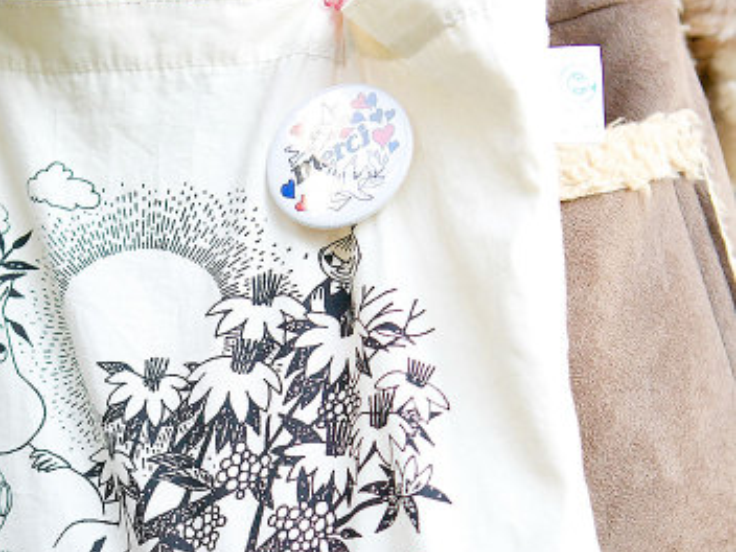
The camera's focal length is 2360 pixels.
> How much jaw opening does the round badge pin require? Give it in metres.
roughly 0.059 m
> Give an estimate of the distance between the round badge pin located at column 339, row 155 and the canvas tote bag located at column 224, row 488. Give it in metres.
roughly 0.129 m
